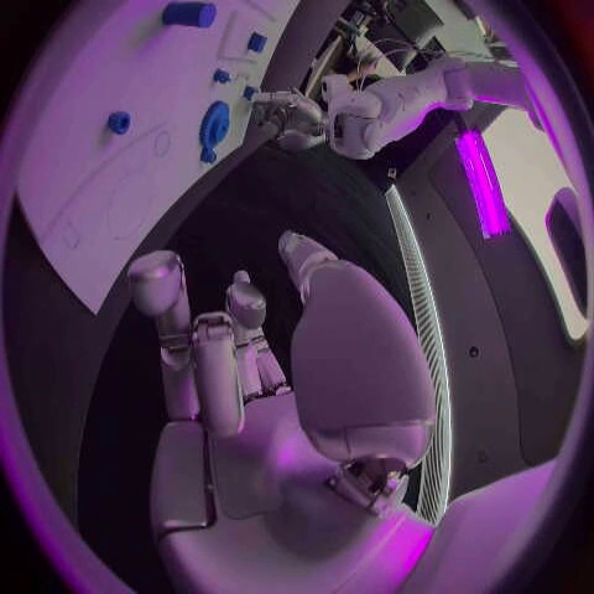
Question: Which is further off, point (436, 260) or point (178, 177)?
Answer: point (436, 260)

Question: Can you measure point (342, 186) to point (178, 177)? Report lengths in m.
Answer: 1.7

Question: Tell me the distance from the viewpoint to point (305, 187). Report lengths in m.
Answer: 1.2

Question: Find the depth of point (323, 180). Report lengths in m.
Answer: 1.4

Question: Looking at this photo, what's the depth of point (342, 186)? Report lengths in m.
Answer: 1.5

Question: Can you measure point (436, 260) to point (323, 180)? Report lengths in m.
Answer: 1.4

Question: how far away is point (415, 297) from point (305, 187)
Report lengths in m.
Answer: 1.4

Question: How far back from the lens is point (334, 196)? Report lengths in m.
Answer: 1.4

